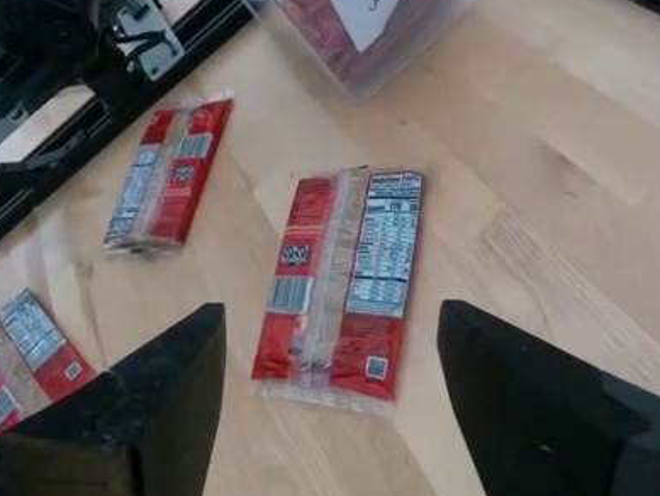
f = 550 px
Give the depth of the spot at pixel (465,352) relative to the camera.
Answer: I'd say 10 cm.
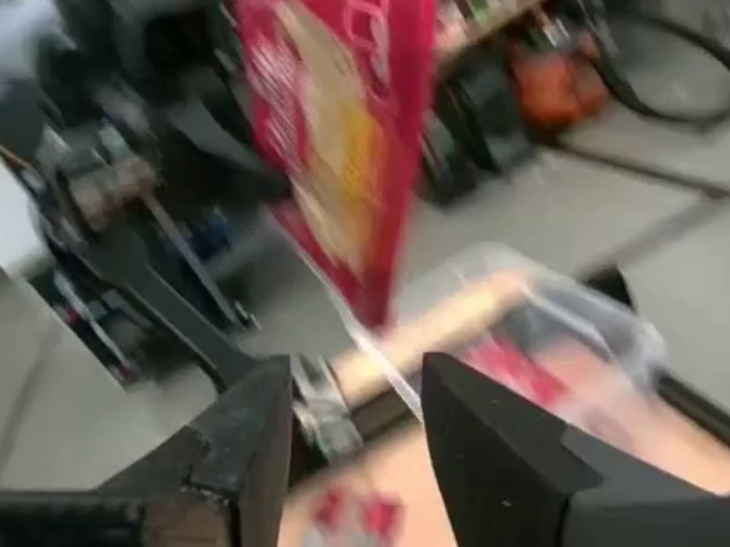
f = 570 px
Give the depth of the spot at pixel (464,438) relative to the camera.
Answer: I'd say 8 cm.
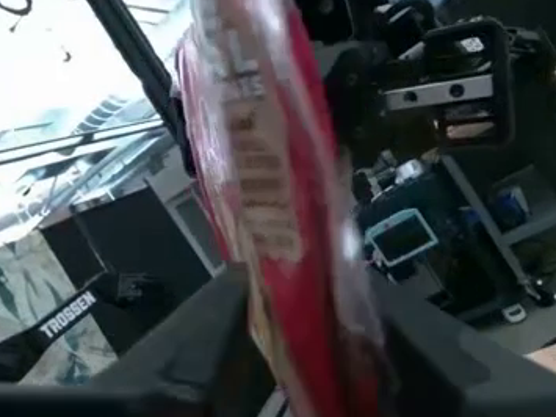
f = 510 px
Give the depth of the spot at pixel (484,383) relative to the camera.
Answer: I'd say 6 cm.
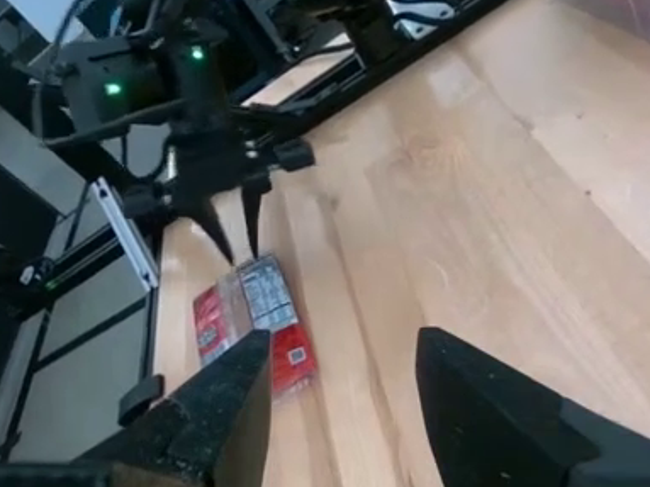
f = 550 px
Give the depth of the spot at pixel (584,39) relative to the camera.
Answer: I'd say 51 cm.
